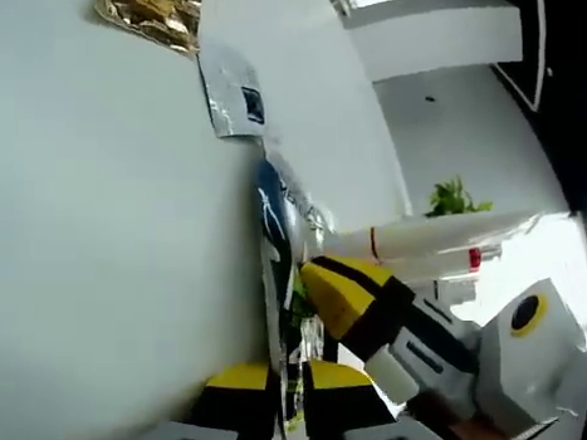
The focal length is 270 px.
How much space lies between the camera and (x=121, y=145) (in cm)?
7.3

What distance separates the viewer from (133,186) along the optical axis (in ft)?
0.247

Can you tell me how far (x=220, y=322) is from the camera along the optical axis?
0.097 m

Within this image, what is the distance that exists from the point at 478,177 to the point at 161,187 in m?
2.751

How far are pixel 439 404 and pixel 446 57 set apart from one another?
2.957 meters

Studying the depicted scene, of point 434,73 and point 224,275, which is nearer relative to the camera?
point 224,275

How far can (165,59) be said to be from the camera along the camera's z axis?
92 mm

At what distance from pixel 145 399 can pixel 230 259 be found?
6.7cm

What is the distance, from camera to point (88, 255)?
58 millimetres

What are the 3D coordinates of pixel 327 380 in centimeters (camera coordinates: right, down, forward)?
(1.3, 5.7, 8.3)

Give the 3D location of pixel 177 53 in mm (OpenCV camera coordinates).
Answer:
(-53, -80, 99)

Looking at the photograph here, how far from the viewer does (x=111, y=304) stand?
0.199 ft

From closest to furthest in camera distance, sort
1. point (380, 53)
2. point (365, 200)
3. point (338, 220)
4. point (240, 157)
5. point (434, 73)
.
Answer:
1. point (240, 157)
2. point (338, 220)
3. point (365, 200)
4. point (380, 53)
5. point (434, 73)

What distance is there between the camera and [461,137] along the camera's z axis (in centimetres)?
229.6

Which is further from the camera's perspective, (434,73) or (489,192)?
(434,73)

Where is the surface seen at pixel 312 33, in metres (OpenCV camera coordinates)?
(0.031, -0.284, 0.330)

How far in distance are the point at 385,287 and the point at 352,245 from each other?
2.60 inches

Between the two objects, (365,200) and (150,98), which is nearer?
(150,98)

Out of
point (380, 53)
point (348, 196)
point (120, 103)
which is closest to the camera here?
point (120, 103)

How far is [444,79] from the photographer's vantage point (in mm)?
2536

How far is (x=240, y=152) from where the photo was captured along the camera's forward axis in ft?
0.430

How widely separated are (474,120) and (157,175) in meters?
3.174

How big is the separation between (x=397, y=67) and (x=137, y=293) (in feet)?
9.686
